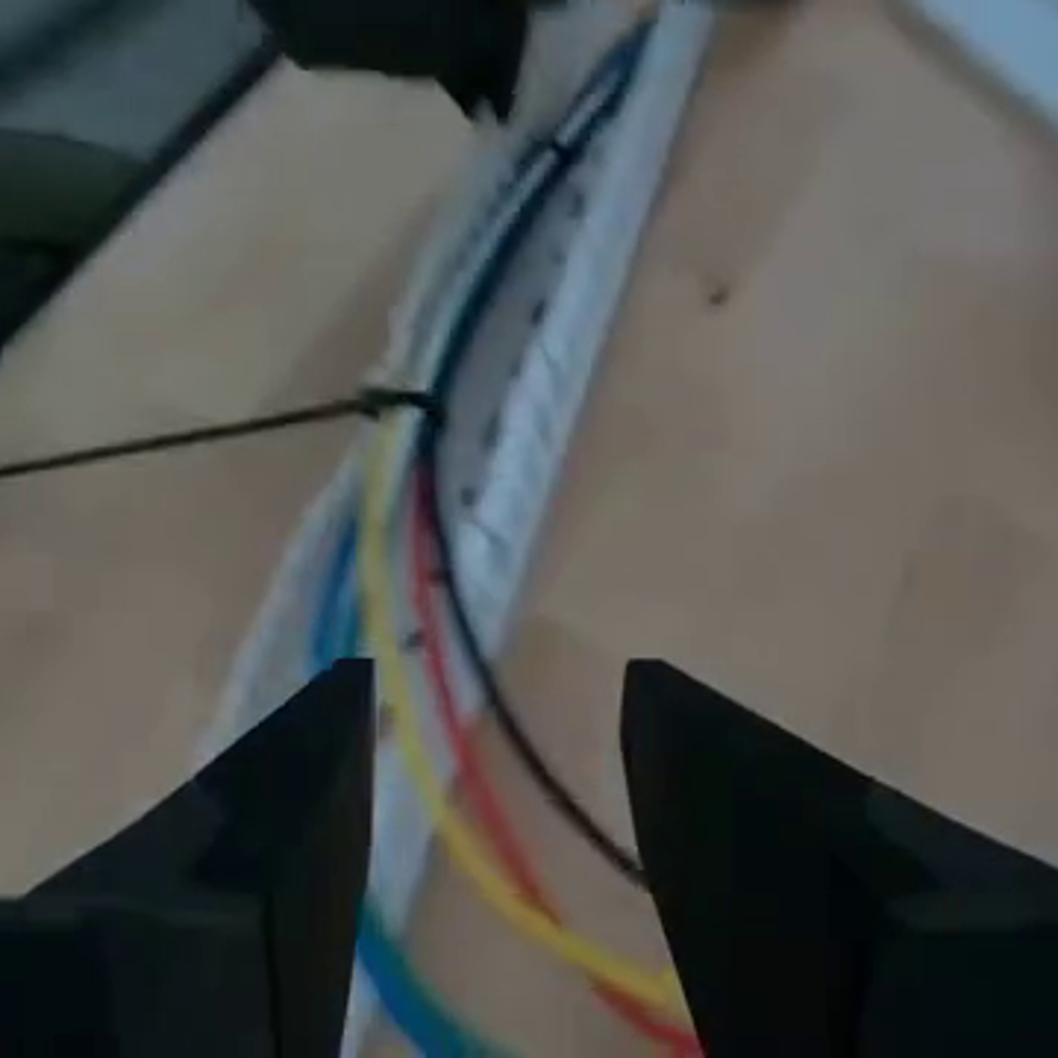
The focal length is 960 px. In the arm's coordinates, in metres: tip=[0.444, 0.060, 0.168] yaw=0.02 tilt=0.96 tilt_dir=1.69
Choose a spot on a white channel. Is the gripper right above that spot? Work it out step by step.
White channel: at (553, 351)
Spot straight below the gripper: (539, 964)
Offset right in the image ≈ 0.018 m
Offset up in the image ≈ 0.185 m
Image right, in the arm's axes = (cos(yaw), sin(yaw)) = (cos(0.02), sin(0.02)) = (1.000, 0.020)
Image up, in the arm's axes = (-sin(yaw), cos(yaw)) = (-0.020, 1.000)
Move = offset right * image right + offset up * image up = 0.018 * (1.000, 0.020) + 0.185 * (-0.020, 1.000) = (0.014, 0.185) m
Target = tip + move = (0.444, 0.060) + (0.014, 0.185) = (0.458, 0.245) m
Distance to move = sqrt(0.014^2 + 0.185^2) = 0.186 m
Lined up (within 0.02 m)? 0.186 >= 0.02, so no
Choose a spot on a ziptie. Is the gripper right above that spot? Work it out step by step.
Ziptie: at (113, 451)
Spot straight below the gripper: (539, 964)
Offset right in the image ≈ -0.147 m
Offset up in the image ≈ 0.182 m
Image right, in the arm's axes = (cos(yaw), sin(yaw)) = (cos(0.02), sin(0.02)) = (1.000, 0.020)
Image up, in the arm's axes = (-sin(yaw), cos(yaw)) = (-0.020, 1.000)
Move = offset right * image right + offset up * image up = -0.147 * (1.000, 0.020) + 0.182 * (-0.020, 1.000) = (-0.151, 0.179) m
Target = tip + move = (0.444, 0.060) + (-0.151, 0.179) = (0.293, 0.239) m
Distance to move = sqrt((-0.151)^2 + 0.179^2) = 0.234 m
Lined up (within 0.02 m)? 0.234 >= 0.02, so no
